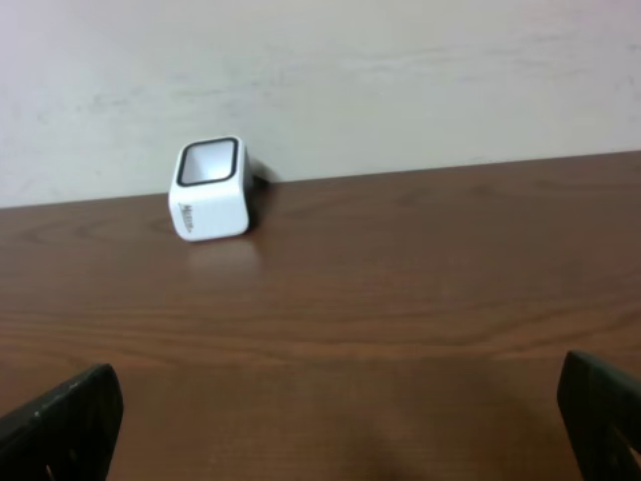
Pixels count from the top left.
Camera distance of the point at <457, 313>?
Answer:
roughly 35.1cm
In this picture, how far from the camera is the point at <44, 249>?
Answer:
roughly 57.4cm
camera to the point at <359, 289> longer than camera to the point at <361, 46>? Write 1 for yes and 0 for no.
Answer:
0
